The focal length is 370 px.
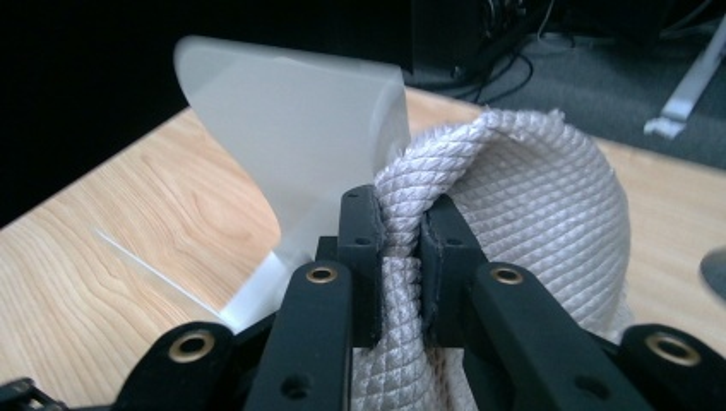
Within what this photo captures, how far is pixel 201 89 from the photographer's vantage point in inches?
6.45

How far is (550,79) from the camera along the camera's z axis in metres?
1.415

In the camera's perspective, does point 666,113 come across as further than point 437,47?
No

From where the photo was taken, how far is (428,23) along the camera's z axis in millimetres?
1400

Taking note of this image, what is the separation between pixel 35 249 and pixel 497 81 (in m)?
1.497

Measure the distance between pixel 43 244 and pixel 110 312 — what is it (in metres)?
0.141

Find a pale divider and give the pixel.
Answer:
(300, 129)

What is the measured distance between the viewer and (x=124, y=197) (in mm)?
380

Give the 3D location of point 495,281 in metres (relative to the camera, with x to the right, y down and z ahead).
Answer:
(0.024, 0.014, 0.068)

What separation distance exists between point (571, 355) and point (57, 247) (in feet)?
1.434

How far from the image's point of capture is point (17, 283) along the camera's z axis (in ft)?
1.077

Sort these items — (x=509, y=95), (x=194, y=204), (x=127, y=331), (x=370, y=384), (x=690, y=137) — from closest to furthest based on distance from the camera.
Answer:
(x=370, y=384) < (x=127, y=331) < (x=194, y=204) < (x=690, y=137) < (x=509, y=95)

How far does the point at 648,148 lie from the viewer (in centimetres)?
108.2

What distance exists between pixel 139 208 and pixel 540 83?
1457mm

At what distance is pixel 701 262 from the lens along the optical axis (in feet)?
0.737

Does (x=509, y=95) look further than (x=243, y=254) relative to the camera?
Yes

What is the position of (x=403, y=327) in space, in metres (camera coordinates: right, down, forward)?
(0.008, 0.025, 0.077)

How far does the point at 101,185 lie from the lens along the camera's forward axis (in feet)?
1.325
